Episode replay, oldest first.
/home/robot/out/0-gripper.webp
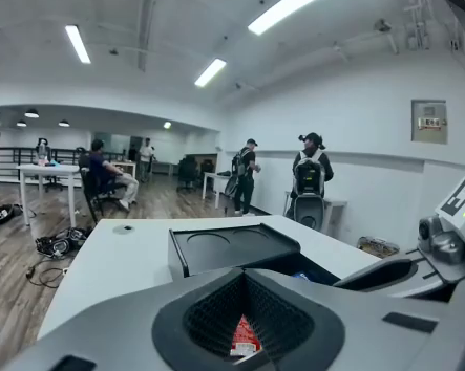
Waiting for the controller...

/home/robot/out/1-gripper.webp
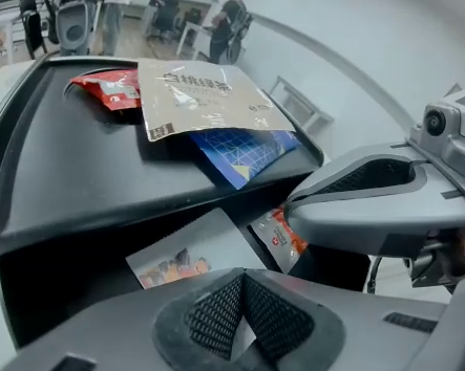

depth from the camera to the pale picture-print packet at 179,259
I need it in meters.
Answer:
Roughly 0.09 m.
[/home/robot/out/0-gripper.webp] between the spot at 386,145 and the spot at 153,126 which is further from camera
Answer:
The spot at 153,126 is farther.
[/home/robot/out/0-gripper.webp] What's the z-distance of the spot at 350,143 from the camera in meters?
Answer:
The camera is 1.95 m from the spot at 350,143.
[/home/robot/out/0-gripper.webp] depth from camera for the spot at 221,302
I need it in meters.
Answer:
Somewhere near 0.08 m.
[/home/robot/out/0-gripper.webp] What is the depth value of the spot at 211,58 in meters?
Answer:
That's 2.94 m.
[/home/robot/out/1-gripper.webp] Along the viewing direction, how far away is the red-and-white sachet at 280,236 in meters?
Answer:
It's roughly 0.15 m from the lens.
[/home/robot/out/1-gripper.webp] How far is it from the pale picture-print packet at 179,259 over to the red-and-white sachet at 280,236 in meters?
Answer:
Roughly 0.10 m in a straight line.
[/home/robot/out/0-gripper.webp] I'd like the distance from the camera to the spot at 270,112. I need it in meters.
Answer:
Estimated at 3.33 m.
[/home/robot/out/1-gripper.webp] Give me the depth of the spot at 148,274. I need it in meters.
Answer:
0.08 m.
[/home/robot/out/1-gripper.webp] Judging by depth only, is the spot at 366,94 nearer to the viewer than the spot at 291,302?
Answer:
no
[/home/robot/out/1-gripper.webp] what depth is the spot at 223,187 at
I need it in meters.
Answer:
The camera is 0.08 m from the spot at 223,187.
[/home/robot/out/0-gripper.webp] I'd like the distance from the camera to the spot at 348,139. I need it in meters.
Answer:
It's 1.97 m away.
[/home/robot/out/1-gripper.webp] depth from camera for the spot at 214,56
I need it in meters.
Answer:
It's 2.48 m away.
